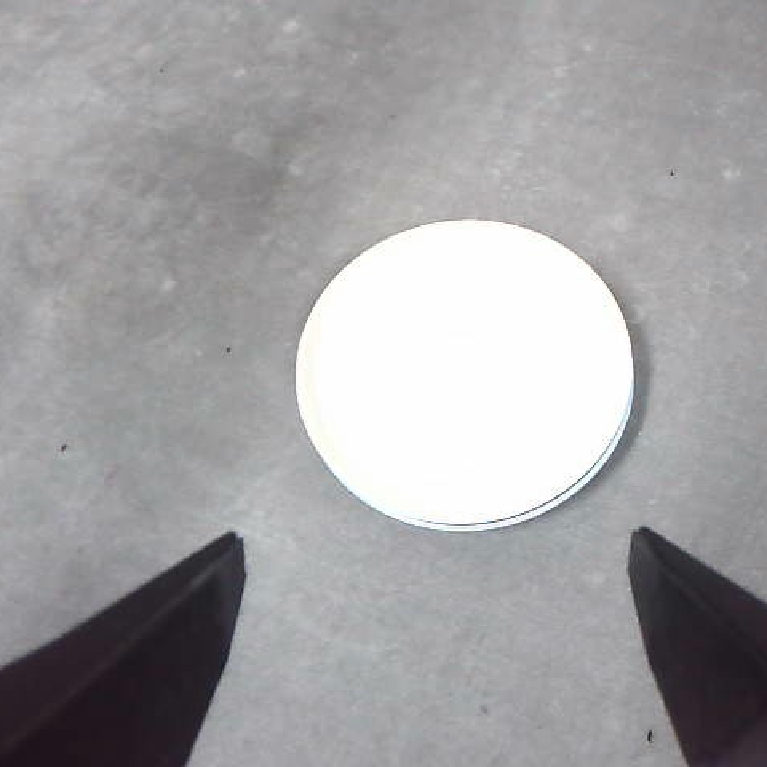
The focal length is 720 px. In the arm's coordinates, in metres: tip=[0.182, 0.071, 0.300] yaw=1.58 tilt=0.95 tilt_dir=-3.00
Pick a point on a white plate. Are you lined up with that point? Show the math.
White plate: at (465, 371)
Spot straight below the gripper: (532, 746)
Offset right in the picture ≈ -0.028 m
Offset up in the picture ≈ 0.213 m
Picture right, in the arm's axes = (cos(yaw), sin(yaw)) = (cos(1.58), sin(1.58)) = (-0.009, 1.000)
Picture up, in the arm's axes = (-sin(yaw), cos(yaw)) = (-1.000, -0.009)
Move = offset right × picture right + offset up × picture up = -0.028 × (-0.009, 1.000) + 0.213 × (-1.000, -0.009) = (-0.213, -0.030) m
New position = tip + move = (0.182, 0.071) + (-0.213, -0.030) = (-0.031, 0.041) m
Length of the move = √((-0.213)² + (-0.030)²) = 0.215 m
Lined up (within 0.02 m)? 0.215 ≥ 0.02, so no
